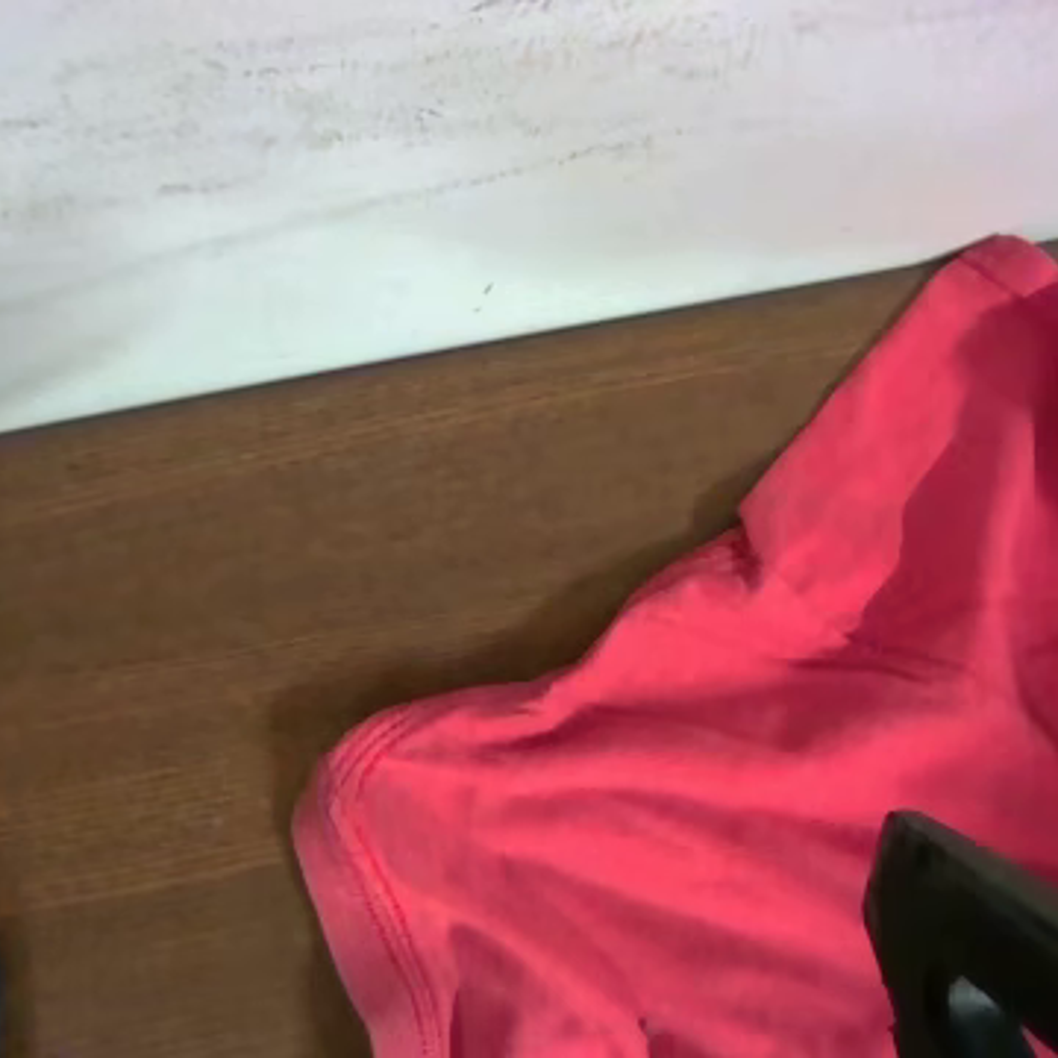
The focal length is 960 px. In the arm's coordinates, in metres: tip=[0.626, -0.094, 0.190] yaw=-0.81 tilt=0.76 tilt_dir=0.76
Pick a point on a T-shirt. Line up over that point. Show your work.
T-shirt: at (1003, 633)
Spot straight below the gripper: (404, 842)
Offset right in the image: about 0.182 m
Offset up in the image: about 0.062 m
Image right, in the arm's axes = (cos(yaw), sin(yaw)) = (cos(-0.81), sin(-0.81)) = (0.689, -0.724)
Image up, in the arm's axes = (-sin(yaw), cos(yaw)) = (0.724, 0.689)
Move = offset right * image right + offset up * image up = 0.182 * (0.689, -0.724) + 0.062 * (0.724, 0.689) = (0.170, -0.089) m
New position = tip + move = (0.626, -0.094) + (0.170, -0.089) = (0.796, -0.183) m
Length of the move = sqrt(0.170^2 + (-0.089)^2) = 0.192 m
Lined up already (within 0.02 m)? 0.192 >= 0.02, so no
